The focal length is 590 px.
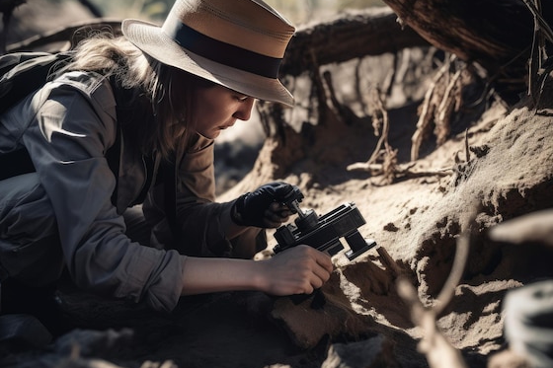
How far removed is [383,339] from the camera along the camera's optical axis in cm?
210

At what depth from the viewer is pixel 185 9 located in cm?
249

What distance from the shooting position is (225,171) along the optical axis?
5.89 metres

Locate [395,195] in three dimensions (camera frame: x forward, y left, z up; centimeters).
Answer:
(379, -77, -8)

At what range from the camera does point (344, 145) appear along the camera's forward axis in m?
4.71

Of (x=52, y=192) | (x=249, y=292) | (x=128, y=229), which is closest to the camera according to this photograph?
(x=52, y=192)

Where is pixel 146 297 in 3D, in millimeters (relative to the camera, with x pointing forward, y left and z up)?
(2324, 515, -450)

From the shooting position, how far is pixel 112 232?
228 centimetres

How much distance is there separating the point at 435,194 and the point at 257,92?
4.28ft

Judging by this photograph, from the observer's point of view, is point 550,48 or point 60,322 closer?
point 60,322

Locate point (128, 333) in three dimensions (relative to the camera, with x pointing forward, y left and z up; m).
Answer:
(1.79, 0.45, -0.46)

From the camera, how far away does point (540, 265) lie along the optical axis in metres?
2.71

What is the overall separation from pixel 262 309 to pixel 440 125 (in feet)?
7.03

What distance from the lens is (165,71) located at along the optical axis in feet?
8.17

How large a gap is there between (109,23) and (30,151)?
9.24 ft

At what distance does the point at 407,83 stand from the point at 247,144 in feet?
5.77

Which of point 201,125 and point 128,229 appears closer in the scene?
point 201,125

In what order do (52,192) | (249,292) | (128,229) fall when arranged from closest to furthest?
(52,192) → (249,292) → (128,229)

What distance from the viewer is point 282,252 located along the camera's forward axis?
251 cm

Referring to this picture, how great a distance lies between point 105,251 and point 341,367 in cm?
97

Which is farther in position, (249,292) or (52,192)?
(249,292)

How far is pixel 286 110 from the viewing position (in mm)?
4881

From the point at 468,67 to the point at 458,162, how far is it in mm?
866
